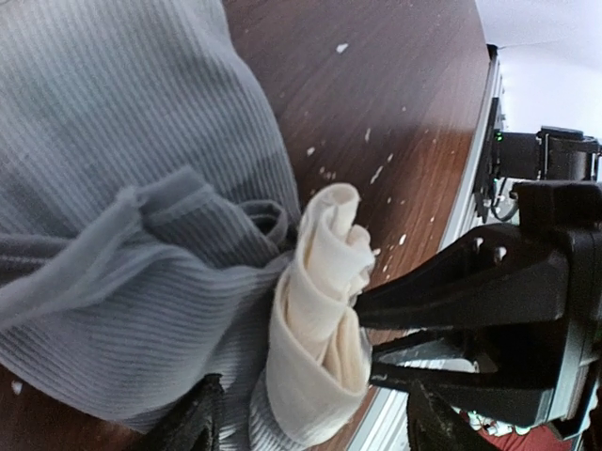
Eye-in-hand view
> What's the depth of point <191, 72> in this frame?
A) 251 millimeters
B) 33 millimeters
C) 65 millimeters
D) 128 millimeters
C) 65 millimeters
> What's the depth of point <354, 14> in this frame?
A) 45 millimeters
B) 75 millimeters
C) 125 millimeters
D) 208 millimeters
C) 125 millimeters
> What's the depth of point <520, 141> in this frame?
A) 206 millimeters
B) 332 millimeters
B) 332 millimeters
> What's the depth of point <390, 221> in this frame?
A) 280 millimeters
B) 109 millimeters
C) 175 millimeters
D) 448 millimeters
C) 175 millimeters
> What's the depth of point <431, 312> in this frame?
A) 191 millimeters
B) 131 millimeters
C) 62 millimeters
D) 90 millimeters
D) 90 millimeters
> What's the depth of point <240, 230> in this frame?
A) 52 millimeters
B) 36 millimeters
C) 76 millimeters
C) 76 millimeters
